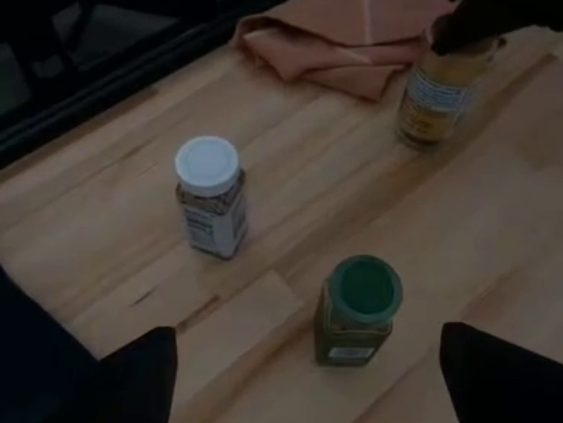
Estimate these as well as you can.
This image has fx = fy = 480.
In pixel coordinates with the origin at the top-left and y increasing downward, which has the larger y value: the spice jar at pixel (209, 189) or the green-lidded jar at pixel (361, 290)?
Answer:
the green-lidded jar
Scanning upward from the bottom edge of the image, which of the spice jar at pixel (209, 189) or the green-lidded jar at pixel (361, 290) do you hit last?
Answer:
the spice jar
